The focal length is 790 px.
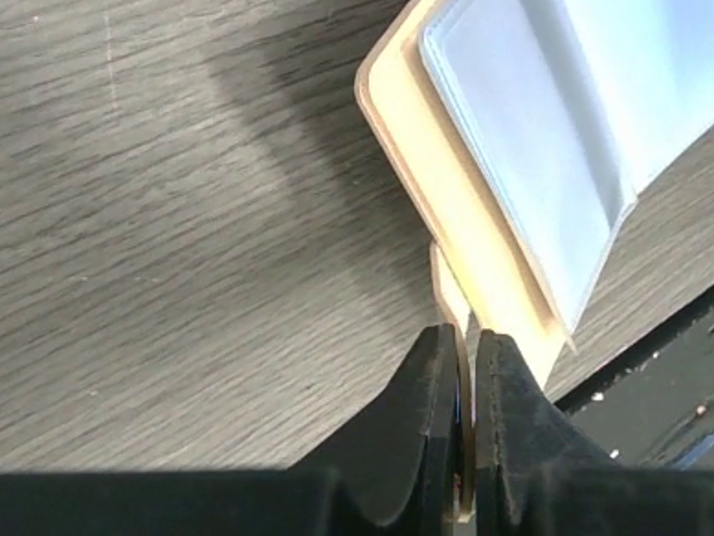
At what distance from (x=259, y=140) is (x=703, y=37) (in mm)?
148

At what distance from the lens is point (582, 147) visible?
0.701 feet

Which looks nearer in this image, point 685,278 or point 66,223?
point 66,223

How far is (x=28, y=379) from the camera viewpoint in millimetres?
168

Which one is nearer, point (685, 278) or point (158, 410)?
point (158, 410)

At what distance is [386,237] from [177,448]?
70mm

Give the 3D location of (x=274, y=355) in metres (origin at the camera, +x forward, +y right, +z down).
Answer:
(0.196, -0.019, 0.021)

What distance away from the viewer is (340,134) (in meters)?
0.188

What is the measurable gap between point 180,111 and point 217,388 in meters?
0.064

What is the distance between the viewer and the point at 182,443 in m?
0.190

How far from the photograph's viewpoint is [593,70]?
213 millimetres

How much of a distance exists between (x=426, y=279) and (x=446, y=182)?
0.146 feet

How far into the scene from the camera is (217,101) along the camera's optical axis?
0.561 ft

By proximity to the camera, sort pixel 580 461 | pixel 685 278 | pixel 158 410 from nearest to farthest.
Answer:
pixel 580 461 → pixel 158 410 → pixel 685 278

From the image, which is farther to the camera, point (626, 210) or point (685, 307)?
point (685, 307)

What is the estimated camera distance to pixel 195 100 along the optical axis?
6.63 inches

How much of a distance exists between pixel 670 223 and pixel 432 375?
18.0 cm

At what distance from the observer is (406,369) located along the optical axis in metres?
0.121

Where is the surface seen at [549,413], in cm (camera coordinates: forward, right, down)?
(9.9, 2.5, 1.9)

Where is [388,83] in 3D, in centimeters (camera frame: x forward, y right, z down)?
(16.1, 0.7, -3.7)

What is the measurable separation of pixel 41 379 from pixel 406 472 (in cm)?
11.0

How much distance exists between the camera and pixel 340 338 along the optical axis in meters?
0.204

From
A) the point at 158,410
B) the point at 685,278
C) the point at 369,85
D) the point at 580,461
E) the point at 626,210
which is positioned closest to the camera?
the point at 580,461
